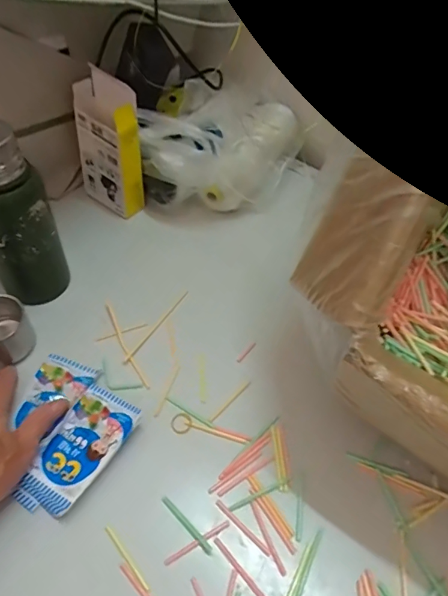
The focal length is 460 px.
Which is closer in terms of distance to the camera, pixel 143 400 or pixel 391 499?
pixel 391 499

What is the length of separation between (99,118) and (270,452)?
48.1cm

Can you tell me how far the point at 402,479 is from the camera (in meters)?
0.424

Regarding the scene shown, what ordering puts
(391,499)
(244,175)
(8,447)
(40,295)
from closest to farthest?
(8,447)
(391,499)
(40,295)
(244,175)

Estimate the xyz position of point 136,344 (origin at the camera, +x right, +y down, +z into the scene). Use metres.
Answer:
(-0.096, 0.051, 0.504)

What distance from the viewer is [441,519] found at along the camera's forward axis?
1.332 feet

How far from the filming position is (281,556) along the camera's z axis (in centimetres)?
38.6

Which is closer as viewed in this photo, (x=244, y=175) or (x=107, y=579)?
(x=107, y=579)

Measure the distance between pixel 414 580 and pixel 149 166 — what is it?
522mm

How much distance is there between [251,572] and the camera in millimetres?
377

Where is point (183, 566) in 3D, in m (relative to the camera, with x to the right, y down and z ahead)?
(-0.033, 0.222, 0.378)

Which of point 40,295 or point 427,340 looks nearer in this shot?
point 427,340

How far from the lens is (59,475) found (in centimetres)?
40.6

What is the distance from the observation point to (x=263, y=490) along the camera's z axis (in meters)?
0.415

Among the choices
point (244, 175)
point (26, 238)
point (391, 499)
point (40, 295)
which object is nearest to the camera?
point (391, 499)

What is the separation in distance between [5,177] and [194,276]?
293 mm

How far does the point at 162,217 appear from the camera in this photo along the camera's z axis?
64.7cm

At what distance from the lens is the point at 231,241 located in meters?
0.658

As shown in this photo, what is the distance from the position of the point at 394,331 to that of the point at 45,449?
0.330 metres

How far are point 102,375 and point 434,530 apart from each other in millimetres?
341

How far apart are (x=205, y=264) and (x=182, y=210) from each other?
0.269 feet

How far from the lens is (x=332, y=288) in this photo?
32.3 centimetres

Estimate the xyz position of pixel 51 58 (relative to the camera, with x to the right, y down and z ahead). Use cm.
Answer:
(-20.5, -28.5, 54.6)
